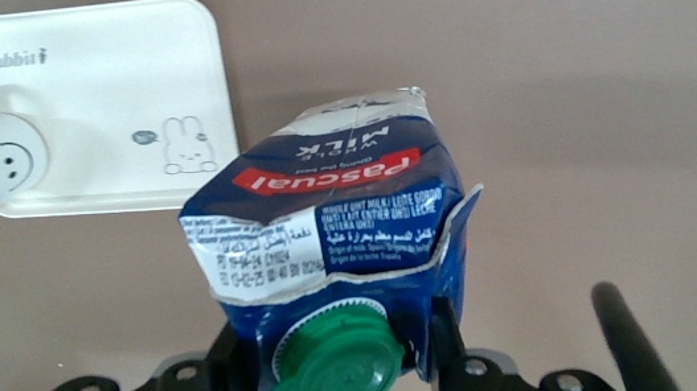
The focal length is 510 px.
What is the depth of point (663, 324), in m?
0.560
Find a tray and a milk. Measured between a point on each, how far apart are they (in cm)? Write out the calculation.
Tray: at (110, 99), depth ≈ 53.1 cm
Milk: at (335, 198), depth ≈ 12.3 cm
Gap in the image plane ≈ 27.3 cm
Depth gap = 53.1 - 12.3 = 40.8 cm
Total distance = √(gap in the image plane² + depth gap²) = √(27.3² + 40.8²) = 49.1 cm
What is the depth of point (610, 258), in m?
0.542
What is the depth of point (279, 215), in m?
0.119
